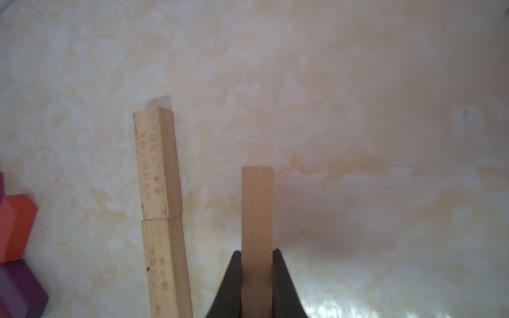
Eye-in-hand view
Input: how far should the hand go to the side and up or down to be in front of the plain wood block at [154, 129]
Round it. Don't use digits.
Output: Seven centimetres to the left / five centimetres up.
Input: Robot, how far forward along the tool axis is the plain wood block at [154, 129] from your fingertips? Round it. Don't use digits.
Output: Six centimetres.
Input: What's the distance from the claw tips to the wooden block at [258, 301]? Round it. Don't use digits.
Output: Two centimetres.
